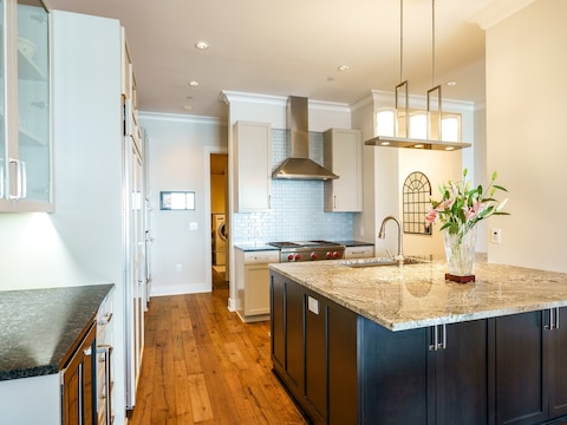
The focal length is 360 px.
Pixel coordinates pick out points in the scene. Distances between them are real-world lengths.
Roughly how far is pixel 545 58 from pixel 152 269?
5304mm

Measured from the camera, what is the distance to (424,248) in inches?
224

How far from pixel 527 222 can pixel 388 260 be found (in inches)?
41.7

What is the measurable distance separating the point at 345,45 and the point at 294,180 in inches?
82.4

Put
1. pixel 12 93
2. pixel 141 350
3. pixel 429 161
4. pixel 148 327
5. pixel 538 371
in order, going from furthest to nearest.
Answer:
pixel 429 161 → pixel 148 327 → pixel 141 350 → pixel 538 371 → pixel 12 93

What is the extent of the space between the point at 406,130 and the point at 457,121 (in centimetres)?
38

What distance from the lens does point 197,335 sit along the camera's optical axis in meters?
3.90

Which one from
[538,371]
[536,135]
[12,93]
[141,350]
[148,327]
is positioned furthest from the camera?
[148,327]

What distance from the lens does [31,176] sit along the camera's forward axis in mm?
1743

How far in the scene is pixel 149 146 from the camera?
18.1 ft

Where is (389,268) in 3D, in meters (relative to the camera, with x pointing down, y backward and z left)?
(0.41, -2.63, -0.78)

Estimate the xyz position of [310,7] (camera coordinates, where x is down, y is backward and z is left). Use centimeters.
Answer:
(-152, -269, -20)

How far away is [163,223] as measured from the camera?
18.5 feet

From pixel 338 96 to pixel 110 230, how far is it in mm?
3629

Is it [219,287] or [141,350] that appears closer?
[141,350]

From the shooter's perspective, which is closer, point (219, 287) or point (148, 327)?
point (148, 327)

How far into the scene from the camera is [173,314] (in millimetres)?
4660

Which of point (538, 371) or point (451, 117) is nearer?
point (538, 371)

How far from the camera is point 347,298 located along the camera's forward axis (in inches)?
68.7

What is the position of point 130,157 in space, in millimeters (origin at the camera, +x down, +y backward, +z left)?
(-353, -2368, 978)

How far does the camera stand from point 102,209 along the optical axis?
2046 mm

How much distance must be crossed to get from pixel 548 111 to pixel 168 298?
5.10 metres

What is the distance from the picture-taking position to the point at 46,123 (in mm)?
1934
